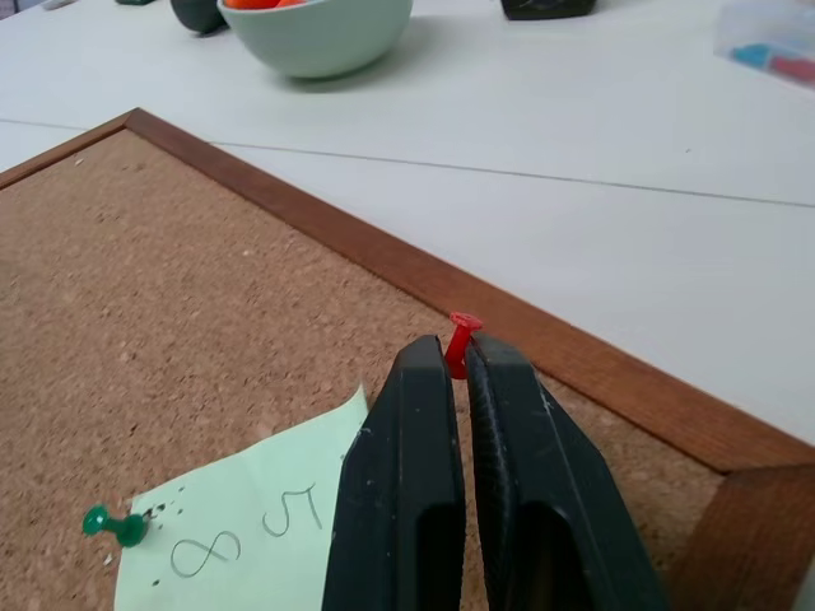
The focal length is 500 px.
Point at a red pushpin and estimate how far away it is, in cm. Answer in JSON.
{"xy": [459, 343], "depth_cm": 10.3}
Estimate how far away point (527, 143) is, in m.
0.239
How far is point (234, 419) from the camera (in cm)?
14.2
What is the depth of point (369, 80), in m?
0.326
